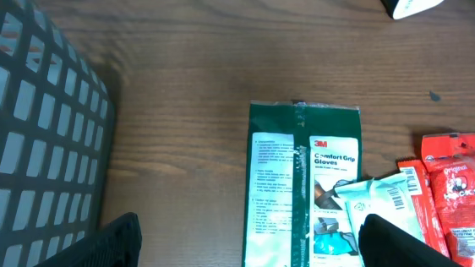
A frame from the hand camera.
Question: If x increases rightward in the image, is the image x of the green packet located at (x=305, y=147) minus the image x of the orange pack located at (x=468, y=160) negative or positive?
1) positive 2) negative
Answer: 2

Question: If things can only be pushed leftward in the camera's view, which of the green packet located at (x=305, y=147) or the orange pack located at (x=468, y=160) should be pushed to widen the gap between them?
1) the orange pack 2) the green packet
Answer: 2

